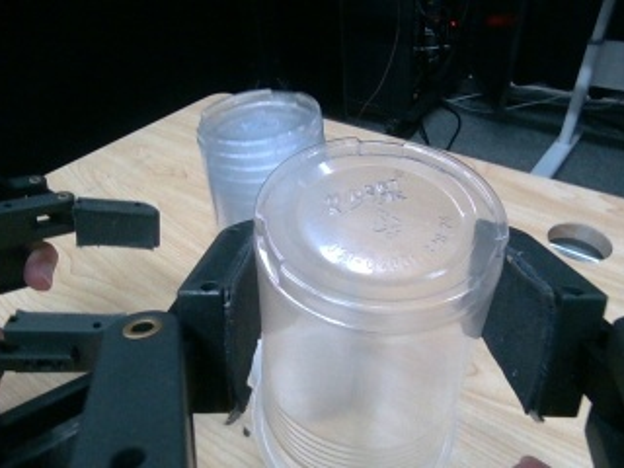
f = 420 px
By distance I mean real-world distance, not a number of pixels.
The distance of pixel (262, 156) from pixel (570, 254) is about 30.9 centimeters.
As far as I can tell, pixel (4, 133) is 98.3 centimeters from the camera.
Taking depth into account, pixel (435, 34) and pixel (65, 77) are 136.1 centimeters apart.
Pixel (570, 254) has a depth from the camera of 35.0 centimeters.
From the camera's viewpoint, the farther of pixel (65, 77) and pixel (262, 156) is pixel (65, 77).
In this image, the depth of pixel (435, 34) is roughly 170.7 centimeters.
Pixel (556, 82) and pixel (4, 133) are 206.4 centimeters apart.
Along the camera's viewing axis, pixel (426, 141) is 170.6 centimeters out.
